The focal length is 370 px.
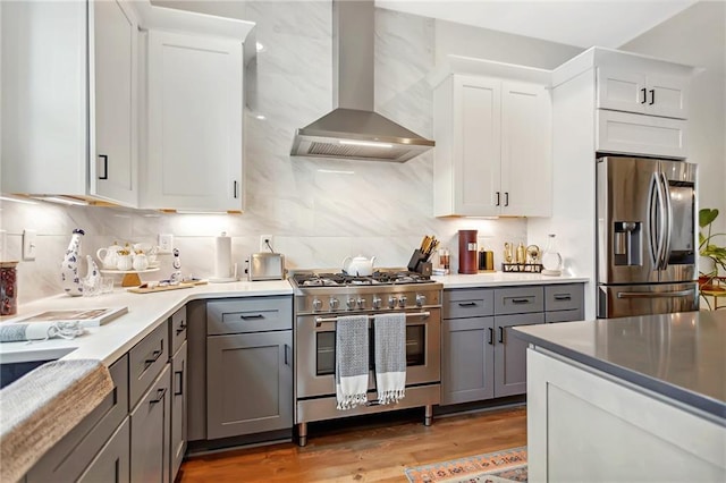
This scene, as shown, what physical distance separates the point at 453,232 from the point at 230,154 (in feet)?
6.24

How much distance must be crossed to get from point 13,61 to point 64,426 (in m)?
1.48

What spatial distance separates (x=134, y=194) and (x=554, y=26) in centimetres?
363

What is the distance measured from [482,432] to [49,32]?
117 inches

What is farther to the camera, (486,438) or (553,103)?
(553,103)

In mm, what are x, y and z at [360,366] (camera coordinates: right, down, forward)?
(-17, 738, 2160)

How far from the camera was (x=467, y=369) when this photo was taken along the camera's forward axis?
2484mm

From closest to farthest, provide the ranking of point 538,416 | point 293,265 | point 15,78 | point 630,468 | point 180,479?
1. point 630,468
2. point 538,416
3. point 15,78
4. point 180,479
5. point 293,265

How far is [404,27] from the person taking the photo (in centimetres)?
307

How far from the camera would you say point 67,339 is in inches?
43.1

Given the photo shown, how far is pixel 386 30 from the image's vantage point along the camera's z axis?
119 inches

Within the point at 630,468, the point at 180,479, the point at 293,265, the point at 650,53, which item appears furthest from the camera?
the point at 650,53

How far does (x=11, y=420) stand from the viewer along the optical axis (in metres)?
0.58

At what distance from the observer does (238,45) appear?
232 cm

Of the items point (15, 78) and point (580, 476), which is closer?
point (580, 476)

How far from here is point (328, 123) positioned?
238 cm

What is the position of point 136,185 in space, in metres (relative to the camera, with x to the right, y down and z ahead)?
(-1.29, -0.32, 2.10)

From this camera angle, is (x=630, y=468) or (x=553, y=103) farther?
(x=553, y=103)

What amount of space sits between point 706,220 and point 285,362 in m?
3.41

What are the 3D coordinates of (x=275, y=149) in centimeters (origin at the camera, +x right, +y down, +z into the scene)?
(-66, -70, 276)

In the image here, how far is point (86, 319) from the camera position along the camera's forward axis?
49.8 inches

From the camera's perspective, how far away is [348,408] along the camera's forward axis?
7.17 ft

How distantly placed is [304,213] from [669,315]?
7.28 ft
